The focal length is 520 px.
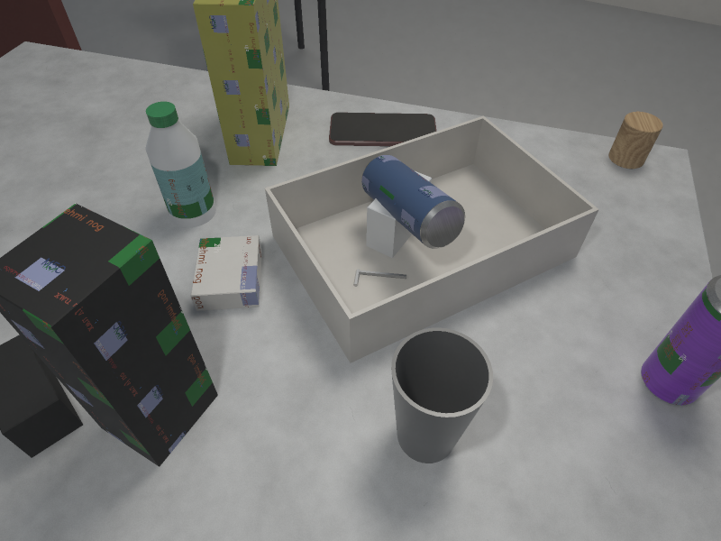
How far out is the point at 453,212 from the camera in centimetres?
50.7

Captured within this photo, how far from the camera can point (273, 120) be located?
68.5 cm

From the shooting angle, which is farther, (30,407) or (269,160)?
(269,160)

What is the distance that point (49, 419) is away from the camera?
43.9cm

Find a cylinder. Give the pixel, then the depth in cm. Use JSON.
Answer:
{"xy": [635, 140], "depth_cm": 68.6}

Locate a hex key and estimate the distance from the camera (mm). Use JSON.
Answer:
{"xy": [376, 274], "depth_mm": 583}

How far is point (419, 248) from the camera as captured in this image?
2.014 feet

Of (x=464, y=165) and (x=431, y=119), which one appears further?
(x=431, y=119)

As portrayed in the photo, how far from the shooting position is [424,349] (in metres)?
0.417

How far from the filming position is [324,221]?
2.109 feet

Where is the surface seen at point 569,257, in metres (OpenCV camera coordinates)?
(0.241, -0.015, 0.601)

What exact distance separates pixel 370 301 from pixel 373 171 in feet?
0.472

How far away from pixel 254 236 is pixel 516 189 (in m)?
0.330

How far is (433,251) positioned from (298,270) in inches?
6.33

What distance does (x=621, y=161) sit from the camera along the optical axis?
0.716 meters

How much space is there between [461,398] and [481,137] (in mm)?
380

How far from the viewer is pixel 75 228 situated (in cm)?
33.8

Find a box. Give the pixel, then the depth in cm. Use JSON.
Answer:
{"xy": [246, 76], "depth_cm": 61.7}

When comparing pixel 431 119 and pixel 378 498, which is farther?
pixel 431 119

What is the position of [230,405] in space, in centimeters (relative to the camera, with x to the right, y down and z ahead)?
(-12.1, 12.6, 48.6)

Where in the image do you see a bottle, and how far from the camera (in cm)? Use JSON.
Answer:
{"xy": [178, 168], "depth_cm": 57.2}
